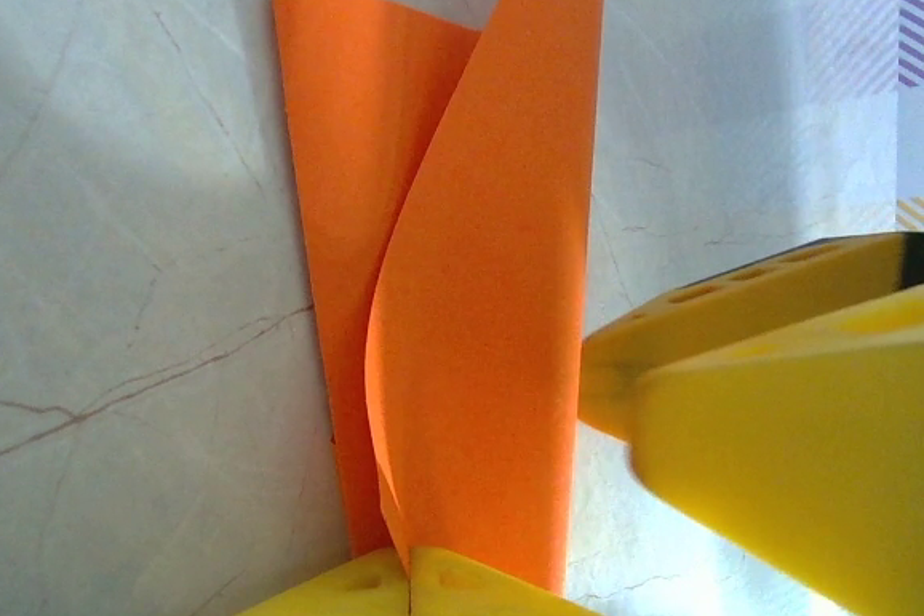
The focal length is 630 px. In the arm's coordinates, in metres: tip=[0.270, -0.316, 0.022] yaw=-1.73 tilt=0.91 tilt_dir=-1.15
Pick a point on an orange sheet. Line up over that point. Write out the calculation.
Orange sheet: at (477, 328)
Going straight down, the gripper lands at: (383, 575)
Offset right in the picture ≈ 0.008 m
Offset up in the picture ≈ 0.038 m
Picture right, in the arm's axes = (cos(yaw), sin(yaw)) = (cos(-1.73), sin(-1.73)) = (-0.159, -0.987)
Picture up, in the arm's axes = (-sin(yaw), cos(yaw)) = (0.987, -0.159)
Move = offset right × picture right + offset up × picture up = 0.008 × (-0.159, -0.987) + 0.038 × (0.987, -0.159) = (0.036, -0.014) m
Goal = tip + move = (0.270, -0.316) + (0.036, -0.014) = (0.306, -0.330) m
Length of the move = √(0.036² + (-0.014)²) = 0.039 m
Lined up already (within 0.02 m)? 0.039 ≥ 0.02, so no
